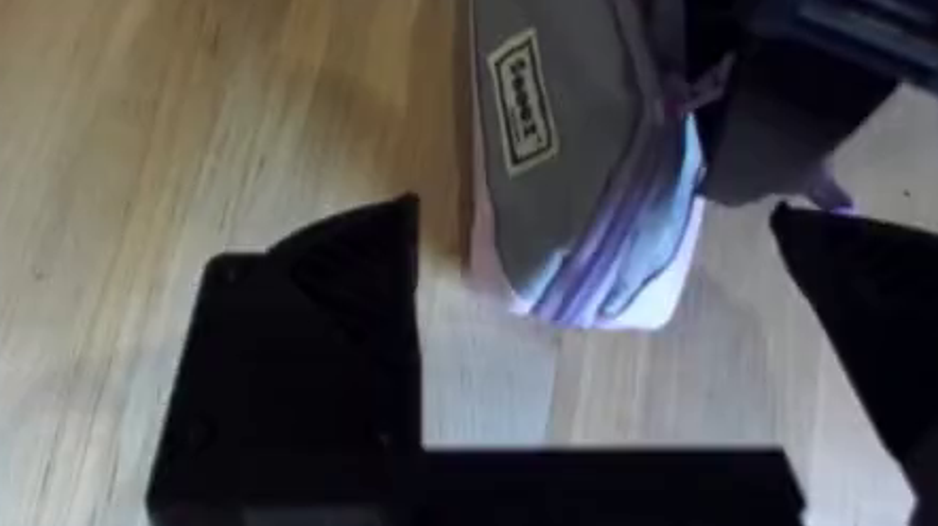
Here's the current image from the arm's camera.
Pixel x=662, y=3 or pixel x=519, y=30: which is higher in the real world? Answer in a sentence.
Pixel x=662, y=3 is higher.
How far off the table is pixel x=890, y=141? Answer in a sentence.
It's 0.0 centimetres up.
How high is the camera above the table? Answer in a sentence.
It's 27.2 centimetres up.
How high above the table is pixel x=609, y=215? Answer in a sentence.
Its height is 6.4 centimetres.
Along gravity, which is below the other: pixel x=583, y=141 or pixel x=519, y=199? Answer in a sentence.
It's pixel x=519, y=199.
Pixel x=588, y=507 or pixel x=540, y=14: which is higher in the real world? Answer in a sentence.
It's pixel x=588, y=507.
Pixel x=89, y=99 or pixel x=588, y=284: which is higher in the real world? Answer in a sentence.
It's pixel x=588, y=284.
